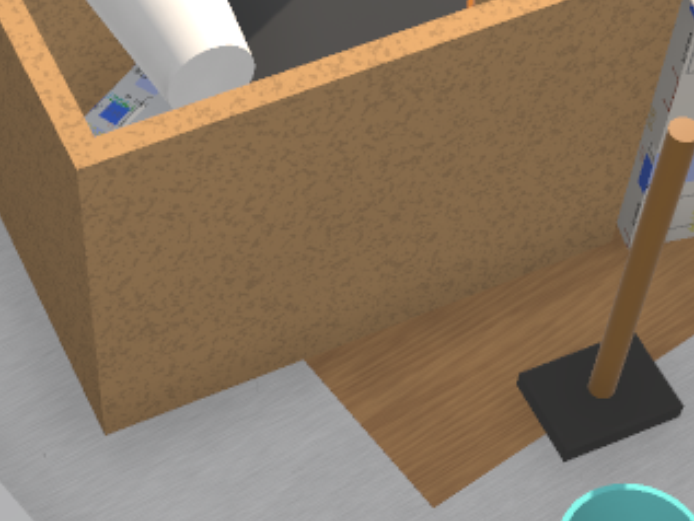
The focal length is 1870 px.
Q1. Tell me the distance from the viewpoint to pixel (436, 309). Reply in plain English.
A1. The estimated depth of pixel (436, 309) from the camera is 100.7 cm.

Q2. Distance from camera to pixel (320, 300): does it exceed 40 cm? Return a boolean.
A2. true

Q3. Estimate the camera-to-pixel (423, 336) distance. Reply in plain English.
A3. From the viewpoint of this photo, pixel (423, 336) is 99.7 cm away.

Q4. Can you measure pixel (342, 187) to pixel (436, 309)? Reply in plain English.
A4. distance from pixel (342, 187) to pixel (436, 309) is roughly 15.5 cm

